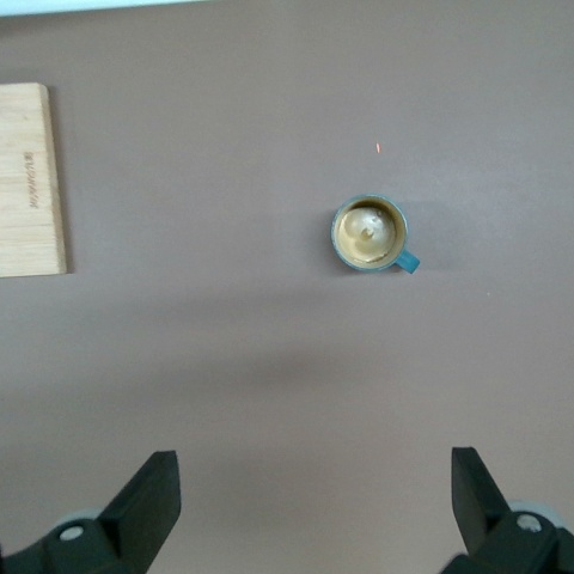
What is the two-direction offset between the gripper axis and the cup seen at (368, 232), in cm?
right: 4.3, up: 8.1
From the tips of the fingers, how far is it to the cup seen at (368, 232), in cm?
44.0
